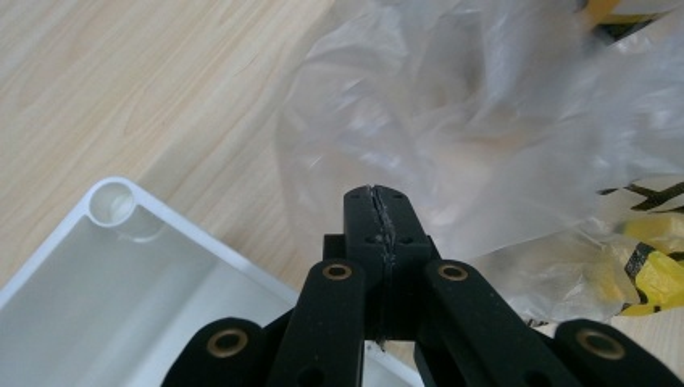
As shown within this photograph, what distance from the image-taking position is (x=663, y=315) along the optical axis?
19.8 centimetres

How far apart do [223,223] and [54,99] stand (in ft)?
0.465

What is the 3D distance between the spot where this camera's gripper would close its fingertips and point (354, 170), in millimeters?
105

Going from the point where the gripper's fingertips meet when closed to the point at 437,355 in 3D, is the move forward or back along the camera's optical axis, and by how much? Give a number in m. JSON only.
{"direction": "back", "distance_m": 0.041}

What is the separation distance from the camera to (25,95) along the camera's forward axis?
22.4 centimetres

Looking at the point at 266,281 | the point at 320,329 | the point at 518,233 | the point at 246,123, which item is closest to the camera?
the point at 320,329

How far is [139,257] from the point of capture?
16.5 cm

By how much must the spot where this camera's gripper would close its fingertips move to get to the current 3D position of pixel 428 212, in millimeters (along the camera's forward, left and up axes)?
(97, -42, -5)

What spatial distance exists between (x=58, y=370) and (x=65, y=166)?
0.118 metres

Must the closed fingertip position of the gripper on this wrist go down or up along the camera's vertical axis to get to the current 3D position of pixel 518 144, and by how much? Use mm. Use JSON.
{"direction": "up", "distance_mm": 36}

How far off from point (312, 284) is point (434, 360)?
3.0 centimetres

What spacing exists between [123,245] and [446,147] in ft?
0.597

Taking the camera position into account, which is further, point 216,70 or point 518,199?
point 216,70

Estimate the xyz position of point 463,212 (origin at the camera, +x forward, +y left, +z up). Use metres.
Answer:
(0.208, -0.074, -0.012)

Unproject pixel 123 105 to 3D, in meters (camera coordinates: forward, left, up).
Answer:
(0.224, 0.141, 0.056)

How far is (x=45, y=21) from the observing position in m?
0.240

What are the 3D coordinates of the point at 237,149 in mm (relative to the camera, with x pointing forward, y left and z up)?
(218, 64, 27)

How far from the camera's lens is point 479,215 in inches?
8.11

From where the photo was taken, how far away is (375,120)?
223mm

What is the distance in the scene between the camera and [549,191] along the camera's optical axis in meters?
0.196

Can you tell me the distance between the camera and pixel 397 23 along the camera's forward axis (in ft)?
0.788

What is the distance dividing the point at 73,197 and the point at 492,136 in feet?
0.845

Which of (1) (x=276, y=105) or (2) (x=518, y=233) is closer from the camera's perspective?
(2) (x=518, y=233)

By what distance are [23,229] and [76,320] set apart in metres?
0.092

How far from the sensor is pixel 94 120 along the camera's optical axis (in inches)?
8.70

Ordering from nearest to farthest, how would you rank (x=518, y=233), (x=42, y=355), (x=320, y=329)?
(x=320, y=329) < (x=42, y=355) < (x=518, y=233)

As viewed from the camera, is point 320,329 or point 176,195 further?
point 176,195
